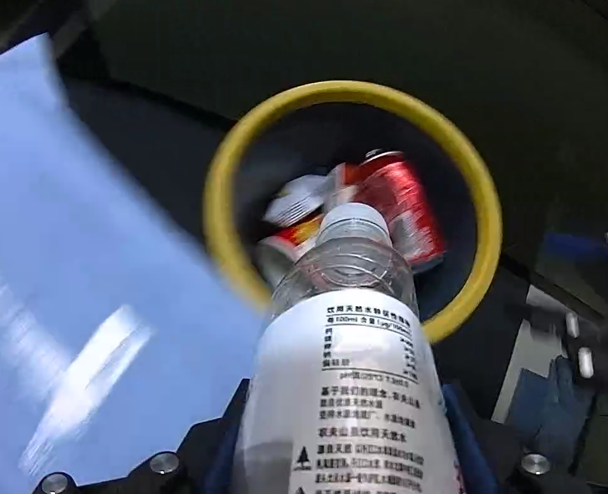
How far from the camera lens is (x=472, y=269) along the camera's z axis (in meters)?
0.310

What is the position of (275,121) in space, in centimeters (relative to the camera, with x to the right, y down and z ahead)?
(-2.6, -11.1, 33.3)

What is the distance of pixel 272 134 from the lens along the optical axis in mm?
344

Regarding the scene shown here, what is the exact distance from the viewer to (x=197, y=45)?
0.784m

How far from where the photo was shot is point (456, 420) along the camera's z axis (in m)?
0.090

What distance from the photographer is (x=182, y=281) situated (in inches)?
8.55

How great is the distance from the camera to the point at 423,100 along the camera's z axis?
657 mm

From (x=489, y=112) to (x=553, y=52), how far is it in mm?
185

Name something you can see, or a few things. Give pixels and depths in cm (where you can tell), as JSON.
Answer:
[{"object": "yellow-rimmed dark trash bin", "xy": [220, 208], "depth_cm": 30.2}, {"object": "clear plastic water bottle", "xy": [352, 436]}, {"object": "red can", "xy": [403, 194], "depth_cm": 35.4}, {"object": "tablecloth", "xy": [4, 257]}]

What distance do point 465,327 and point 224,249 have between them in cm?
82.8

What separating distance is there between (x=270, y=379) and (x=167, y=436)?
5.26 inches

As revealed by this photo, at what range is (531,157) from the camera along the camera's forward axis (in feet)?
2.067

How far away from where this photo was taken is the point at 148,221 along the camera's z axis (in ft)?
0.739

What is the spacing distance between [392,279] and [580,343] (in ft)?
0.441

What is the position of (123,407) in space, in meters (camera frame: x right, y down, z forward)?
(-0.106, 0.087, 0.192)

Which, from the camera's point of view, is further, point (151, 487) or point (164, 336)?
point (164, 336)

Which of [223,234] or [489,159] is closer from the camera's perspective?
[223,234]

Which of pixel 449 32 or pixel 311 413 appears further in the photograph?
pixel 449 32
